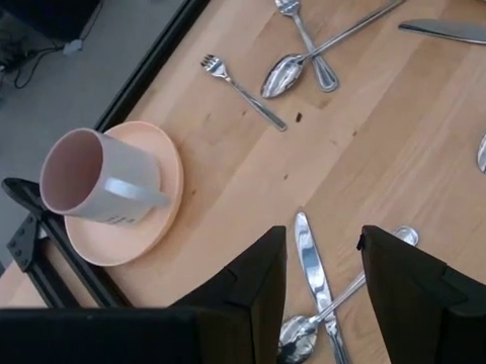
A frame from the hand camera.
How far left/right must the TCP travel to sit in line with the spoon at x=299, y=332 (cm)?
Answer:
left: 0.3 cm
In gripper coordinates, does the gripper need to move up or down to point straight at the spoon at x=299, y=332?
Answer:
down
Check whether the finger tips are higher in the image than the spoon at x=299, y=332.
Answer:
yes
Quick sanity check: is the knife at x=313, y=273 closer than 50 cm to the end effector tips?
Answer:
yes
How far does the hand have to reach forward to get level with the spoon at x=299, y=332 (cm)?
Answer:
13.9 cm
